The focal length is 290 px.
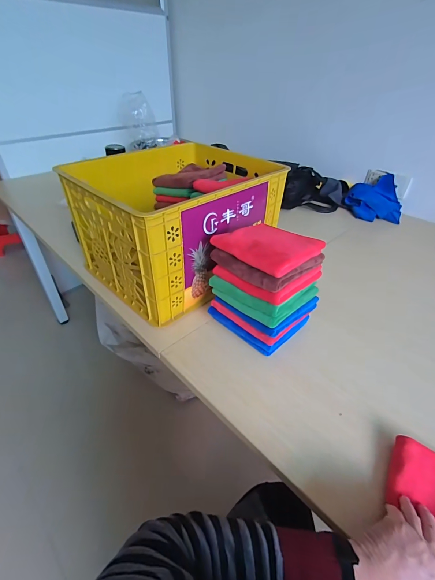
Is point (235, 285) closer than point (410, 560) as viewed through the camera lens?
No

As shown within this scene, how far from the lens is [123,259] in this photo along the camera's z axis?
2.207 feet

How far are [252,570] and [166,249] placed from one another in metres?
0.487

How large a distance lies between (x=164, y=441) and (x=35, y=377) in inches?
43.19

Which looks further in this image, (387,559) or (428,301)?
(428,301)

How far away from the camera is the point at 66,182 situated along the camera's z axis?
0.725m

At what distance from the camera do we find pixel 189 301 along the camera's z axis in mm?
734

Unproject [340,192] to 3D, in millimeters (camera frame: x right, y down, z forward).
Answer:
(606, -481, 1431)

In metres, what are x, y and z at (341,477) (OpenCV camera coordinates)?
(0.192, 0.290, 0.451)

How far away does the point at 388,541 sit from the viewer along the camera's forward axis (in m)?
0.327

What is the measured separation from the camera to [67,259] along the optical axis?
2.104m

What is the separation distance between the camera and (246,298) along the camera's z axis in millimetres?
585

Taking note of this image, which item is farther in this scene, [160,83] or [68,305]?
[160,83]

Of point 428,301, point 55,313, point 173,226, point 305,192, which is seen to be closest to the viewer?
point 173,226

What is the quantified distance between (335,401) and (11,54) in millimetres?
2443

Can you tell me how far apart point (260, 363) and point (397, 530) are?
1.140ft

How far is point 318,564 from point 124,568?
0.201 meters

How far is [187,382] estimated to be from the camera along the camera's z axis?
22.92 inches

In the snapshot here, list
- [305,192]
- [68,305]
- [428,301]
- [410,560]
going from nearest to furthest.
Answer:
[410,560]
[428,301]
[305,192]
[68,305]

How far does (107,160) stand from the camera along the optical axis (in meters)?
0.832

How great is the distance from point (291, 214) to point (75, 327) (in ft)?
5.152

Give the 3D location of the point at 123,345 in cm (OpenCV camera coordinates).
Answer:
(-49.9, 29.5, 154.8)

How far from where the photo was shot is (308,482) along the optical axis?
0.444 meters
